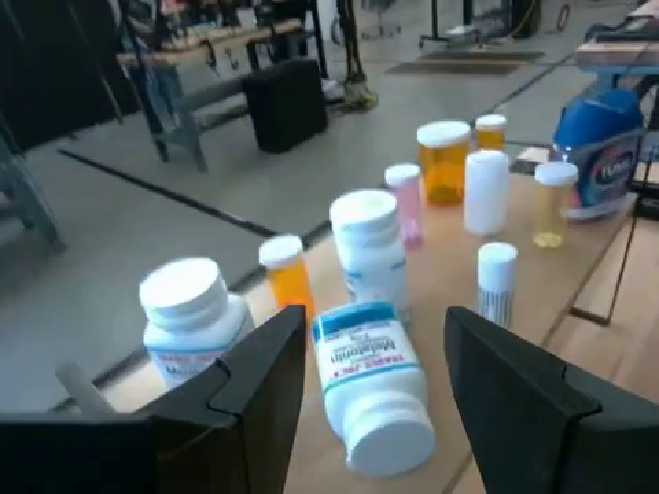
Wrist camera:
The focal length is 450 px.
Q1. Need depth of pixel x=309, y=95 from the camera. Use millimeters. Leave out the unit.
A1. 3263

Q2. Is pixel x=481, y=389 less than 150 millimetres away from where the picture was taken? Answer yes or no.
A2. yes

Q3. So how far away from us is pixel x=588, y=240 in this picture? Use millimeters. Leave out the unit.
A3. 325

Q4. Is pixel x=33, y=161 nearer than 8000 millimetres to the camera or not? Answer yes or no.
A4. yes

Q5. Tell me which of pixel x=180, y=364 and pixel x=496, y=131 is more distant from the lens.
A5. pixel x=496, y=131

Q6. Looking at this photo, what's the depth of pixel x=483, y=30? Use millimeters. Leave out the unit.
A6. 4907

